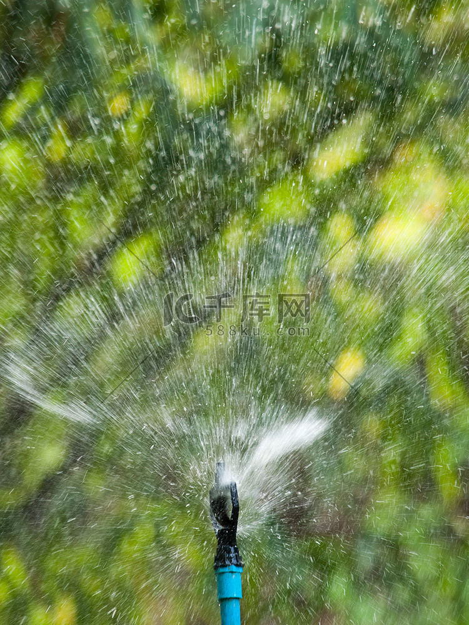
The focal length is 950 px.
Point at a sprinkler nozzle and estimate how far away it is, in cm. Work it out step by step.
Position in the image: (224, 519)
Edge pixels: (221, 462), (228, 565)
Apparent size = √((228 - 221)² + (565 - 462)²) = 103 px
Actual size ≈ 7.3 cm
Depth = focal length × actual size / apparent size = 950 × 7.3 / 103 = 67.3 cm
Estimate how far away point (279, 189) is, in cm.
87.1
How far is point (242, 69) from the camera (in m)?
0.868
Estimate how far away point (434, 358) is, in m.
0.861
